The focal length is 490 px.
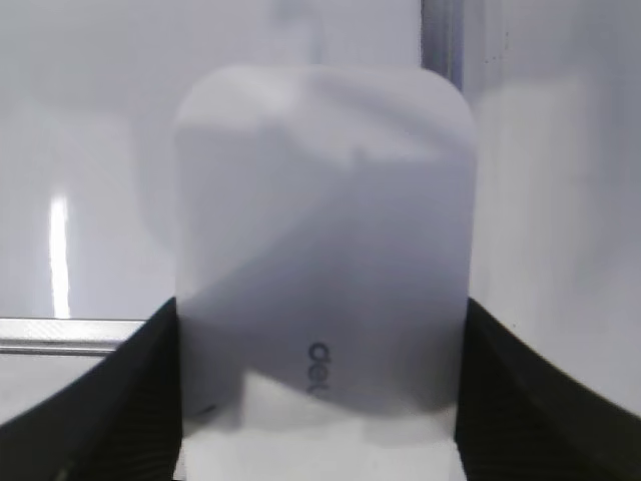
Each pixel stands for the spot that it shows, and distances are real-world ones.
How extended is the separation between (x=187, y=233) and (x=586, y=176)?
199 millimetres

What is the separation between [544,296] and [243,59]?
18.2 centimetres

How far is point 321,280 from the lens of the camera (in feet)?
0.335

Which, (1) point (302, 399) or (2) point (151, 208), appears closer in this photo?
(1) point (302, 399)

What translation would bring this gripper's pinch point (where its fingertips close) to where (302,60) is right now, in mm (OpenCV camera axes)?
(-8, -102, 112)

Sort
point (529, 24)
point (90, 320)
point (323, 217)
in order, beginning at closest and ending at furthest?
point (323, 217) < point (529, 24) < point (90, 320)

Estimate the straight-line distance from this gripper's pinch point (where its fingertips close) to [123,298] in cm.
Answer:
16.2

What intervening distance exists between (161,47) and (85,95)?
0.148 feet

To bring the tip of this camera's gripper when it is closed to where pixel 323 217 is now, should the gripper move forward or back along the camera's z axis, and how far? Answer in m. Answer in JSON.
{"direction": "back", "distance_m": 0.021}

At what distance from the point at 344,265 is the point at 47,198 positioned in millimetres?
207

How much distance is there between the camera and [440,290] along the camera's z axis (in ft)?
0.341

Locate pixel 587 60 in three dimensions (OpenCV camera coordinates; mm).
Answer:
(121, -74, 226)

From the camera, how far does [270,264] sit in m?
0.101

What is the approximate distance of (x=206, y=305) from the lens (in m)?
0.103

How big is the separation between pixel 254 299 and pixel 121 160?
0.172 metres

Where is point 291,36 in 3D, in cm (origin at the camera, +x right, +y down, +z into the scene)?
(-1.5, -8.8, 23.3)

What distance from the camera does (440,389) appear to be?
0.109 m

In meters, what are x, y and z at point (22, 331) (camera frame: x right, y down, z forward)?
(-0.154, 0.056, 0.254)

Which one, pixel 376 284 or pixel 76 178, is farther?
pixel 76 178

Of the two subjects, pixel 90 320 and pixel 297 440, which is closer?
pixel 297 440

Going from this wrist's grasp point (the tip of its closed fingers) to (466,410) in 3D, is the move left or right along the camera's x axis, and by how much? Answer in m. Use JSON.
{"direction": "right", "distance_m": 0.030}

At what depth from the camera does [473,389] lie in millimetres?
97

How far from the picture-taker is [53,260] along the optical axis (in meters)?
0.251

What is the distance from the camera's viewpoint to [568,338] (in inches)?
9.28

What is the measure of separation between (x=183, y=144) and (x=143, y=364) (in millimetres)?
42

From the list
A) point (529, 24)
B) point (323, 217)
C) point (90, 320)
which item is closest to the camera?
point (323, 217)

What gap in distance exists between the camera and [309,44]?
9.16 inches
